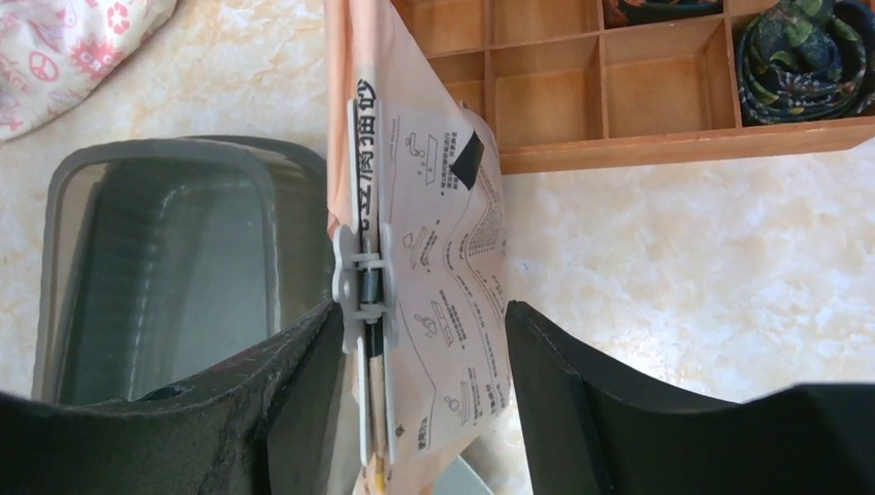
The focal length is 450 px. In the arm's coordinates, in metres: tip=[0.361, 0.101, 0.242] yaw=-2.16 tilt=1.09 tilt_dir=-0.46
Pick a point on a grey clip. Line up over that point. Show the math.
Grey clip: pixel (365, 295)
Spot straight below the gripper: (474, 324)
Error right in the picture ≈ -0.025 m
Error up in the picture ≈ 0.007 m
Picture right, in the arm's axes = (cos(yaw), sin(yaw)) = (cos(-2.16), sin(-2.16)) = (-0.556, -0.831)
Picture up, in the arm's axes = (-sin(yaw), cos(yaw)) = (0.831, -0.556)
Move = error right × picture right + error up × picture up = -0.025 × (-0.556, -0.831) + 0.007 × (0.831, -0.556) = (0.020, 0.017) m
Target = tip + move = (0.361, 0.101) + (0.020, 0.017) = (0.381, 0.118) m
Distance to move = √(0.020² + 0.017²) = 0.026 m
Lined up already (within 0.02 m)? 0.026 ≥ 0.02, so no
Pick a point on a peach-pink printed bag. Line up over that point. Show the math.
Peach-pink printed bag: pixel (440, 206)
Spot straight below the gripper: (474, 324)
Error right in the picture ≈ -0.012 m
Error up in the picture ≈ 0.059 m
Picture right, in the arm's axes = (cos(yaw), sin(yaw)) = (cos(-2.16), sin(-2.16)) = (-0.556, -0.831)
Picture up, in the arm's axes = (-sin(yaw), cos(yaw)) = (0.831, -0.556)
Move = error right × picture right + error up × picture up = -0.012 × (-0.556, -0.831) + 0.059 × (0.831, -0.556) = (0.056, -0.023) m
Target = tip + move = (0.361, 0.101) + (0.056, -0.023) = (0.417, 0.078) m
Distance to move = √(0.056² + (-0.023)²) = 0.061 m
Lined up already (within 0.02 m)? 0.061 ≥ 0.02, so no
